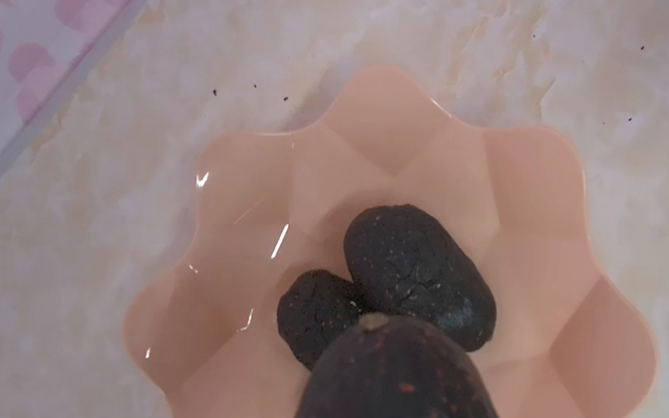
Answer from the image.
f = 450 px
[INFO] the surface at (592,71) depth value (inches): 10.4
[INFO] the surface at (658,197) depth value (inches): 9.2
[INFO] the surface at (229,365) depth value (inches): 10.3
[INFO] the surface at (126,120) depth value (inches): 14.7
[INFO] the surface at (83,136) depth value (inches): 15.0
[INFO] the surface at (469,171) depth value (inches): 9.3
